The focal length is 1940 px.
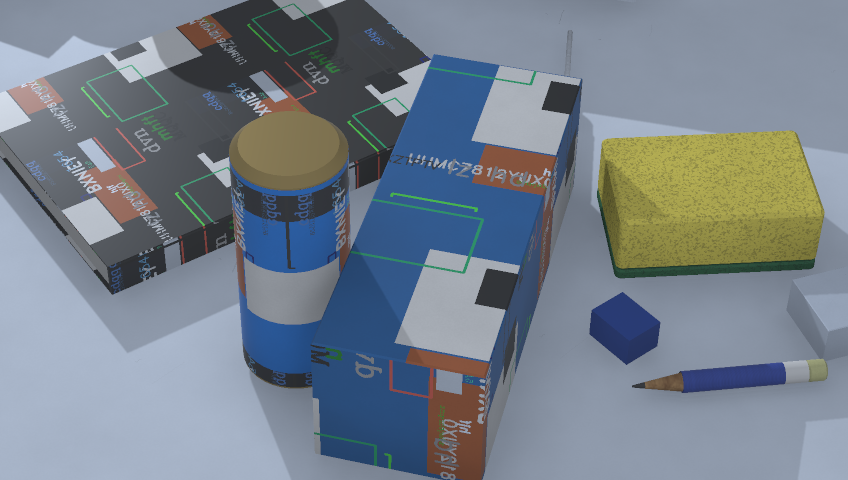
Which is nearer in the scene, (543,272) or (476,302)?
(476,302)

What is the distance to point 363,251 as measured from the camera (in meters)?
0.895

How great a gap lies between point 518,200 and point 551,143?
0.046 metres

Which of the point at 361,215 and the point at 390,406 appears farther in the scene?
the point at 361,215

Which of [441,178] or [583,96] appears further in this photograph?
[583,96]

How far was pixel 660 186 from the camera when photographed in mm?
983

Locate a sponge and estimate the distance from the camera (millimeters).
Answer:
(708, 204), 974 millimeters

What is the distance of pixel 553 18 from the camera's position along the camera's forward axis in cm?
115.6

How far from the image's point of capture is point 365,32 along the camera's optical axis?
3.647 ft

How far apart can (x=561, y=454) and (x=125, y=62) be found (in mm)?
357

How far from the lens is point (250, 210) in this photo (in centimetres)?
85.7

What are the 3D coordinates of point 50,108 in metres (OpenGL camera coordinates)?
(-0.203, 0.072, -1.057)

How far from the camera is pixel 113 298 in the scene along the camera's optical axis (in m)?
0.975

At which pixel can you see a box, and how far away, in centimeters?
(446, 272), 88.5 centimeters

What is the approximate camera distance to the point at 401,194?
36.40 inches

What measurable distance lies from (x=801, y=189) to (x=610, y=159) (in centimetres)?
9.8

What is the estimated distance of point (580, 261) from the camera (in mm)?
1000

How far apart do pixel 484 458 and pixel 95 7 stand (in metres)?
0.427

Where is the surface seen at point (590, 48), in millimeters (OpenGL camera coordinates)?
(97, 112, -1134)
